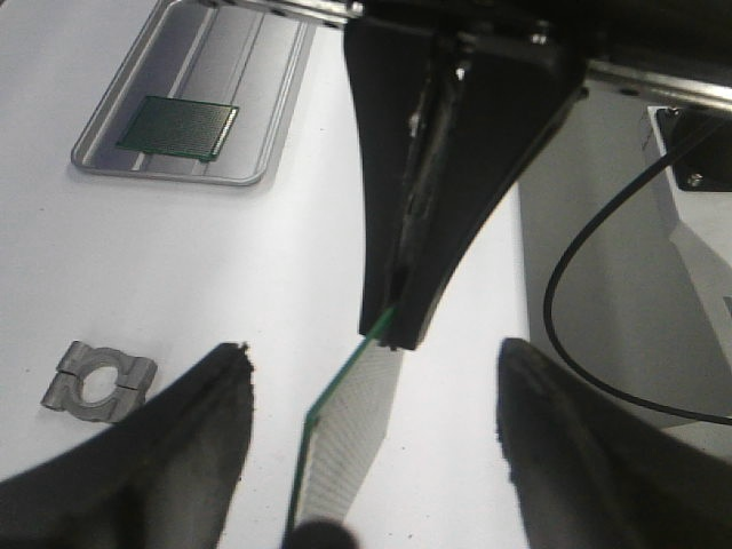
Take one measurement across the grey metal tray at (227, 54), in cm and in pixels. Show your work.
Actual size ≈ 15.4 cm
Edges: (116, 76), (289, 120)
Apparent size = sqrt((289 - 116)^2 + (120 - 76)^2) = 179 px
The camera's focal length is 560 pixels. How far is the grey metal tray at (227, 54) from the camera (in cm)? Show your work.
Distance = focal length * actual size / apparent size = 560 * 15.4 / 179 = 48.2 cm
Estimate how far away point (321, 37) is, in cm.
51.2
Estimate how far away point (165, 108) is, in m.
0.46
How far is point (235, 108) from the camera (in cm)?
45.5
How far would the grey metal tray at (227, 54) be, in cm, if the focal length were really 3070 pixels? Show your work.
Distance = focal length * actual size / apparent size = 3070 * 15.4 / 179 = 264.1 cm
